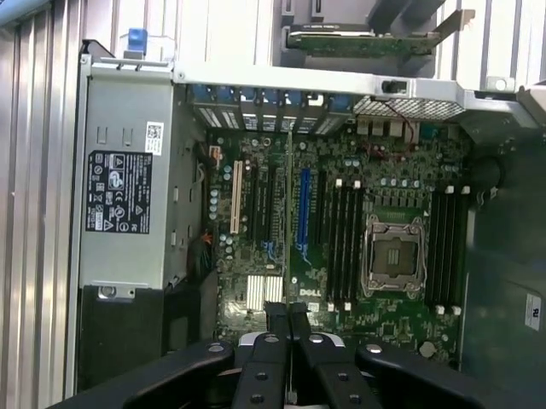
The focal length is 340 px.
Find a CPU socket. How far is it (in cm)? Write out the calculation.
Position in the image: (393, 260)
Opposite edges: (392, 290), (396, 224)
Span in pixels = sqrt((396 - 392)**2 + (290 - 224)**2) = 66 px
Physical span ~ 8.2 cm
Distance from the camera = focal length * physical span / span in pixels = 340 * 8.2 / 66 = 42.2 cm
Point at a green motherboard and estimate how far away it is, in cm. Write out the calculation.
Position in the image: (355, 238)
Opposite edges: (209, 229), (463, 243)
Span in pixels = sqrt((463 - 209)**2 + (243 - 229)**2) = 254 px
Physical span ~ 31.2 cm
Distance from the camera = focal length * physical span / span in pixels = 340 * 31.2 / 254 = 41.8 cm
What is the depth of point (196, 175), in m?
0.375
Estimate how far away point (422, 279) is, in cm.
41.4
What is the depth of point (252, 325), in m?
0.414
